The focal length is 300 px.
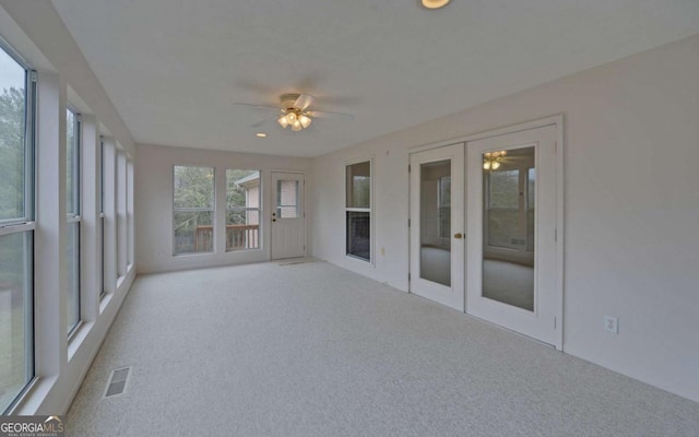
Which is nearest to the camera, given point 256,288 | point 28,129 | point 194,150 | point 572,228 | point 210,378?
point 28,129

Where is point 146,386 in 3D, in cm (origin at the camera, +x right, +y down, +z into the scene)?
(-143, 118, 215)

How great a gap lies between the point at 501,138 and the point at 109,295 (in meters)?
4.50

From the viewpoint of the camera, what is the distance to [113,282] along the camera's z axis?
3.44 metres

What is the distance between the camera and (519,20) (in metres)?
1.85

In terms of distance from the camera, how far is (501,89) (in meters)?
2.91

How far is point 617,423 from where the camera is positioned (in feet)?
5.91

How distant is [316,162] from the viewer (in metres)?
7.05

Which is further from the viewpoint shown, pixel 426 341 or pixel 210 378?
pixel 426 341

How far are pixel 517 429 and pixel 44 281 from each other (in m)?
2.86

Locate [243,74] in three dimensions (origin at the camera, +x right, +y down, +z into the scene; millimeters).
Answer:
(-912, -1230, 2607)

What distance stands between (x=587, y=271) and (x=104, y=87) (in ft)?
15.3

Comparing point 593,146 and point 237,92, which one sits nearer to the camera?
point 593,146

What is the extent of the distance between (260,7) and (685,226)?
3.08m

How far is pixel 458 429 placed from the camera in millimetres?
1752

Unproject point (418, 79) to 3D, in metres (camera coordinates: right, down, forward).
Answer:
(0.62, -1.24, 2.71)

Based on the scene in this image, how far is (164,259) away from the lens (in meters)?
5.69

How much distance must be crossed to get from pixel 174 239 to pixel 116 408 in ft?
14.4

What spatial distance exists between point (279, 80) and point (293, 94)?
304 mm

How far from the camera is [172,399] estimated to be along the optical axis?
79.0 inches

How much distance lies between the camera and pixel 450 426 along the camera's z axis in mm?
1776

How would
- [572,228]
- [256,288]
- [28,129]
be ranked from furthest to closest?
[256,288] → [572,228] → [28,129]

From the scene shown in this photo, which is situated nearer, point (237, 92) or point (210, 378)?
point (210, 378)
